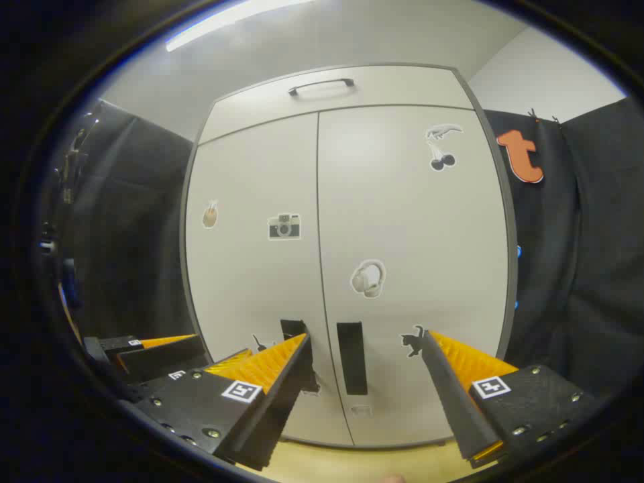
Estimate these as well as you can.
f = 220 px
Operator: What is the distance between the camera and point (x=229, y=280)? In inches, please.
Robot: 11 inches
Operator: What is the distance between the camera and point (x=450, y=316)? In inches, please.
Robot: 7 inches
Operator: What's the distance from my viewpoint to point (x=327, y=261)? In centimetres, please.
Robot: 23 centimetres
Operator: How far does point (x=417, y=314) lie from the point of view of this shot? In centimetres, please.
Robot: 20 centimetres
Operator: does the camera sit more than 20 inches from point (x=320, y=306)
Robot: Nope
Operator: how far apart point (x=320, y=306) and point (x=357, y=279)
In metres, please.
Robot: 0.05 metres
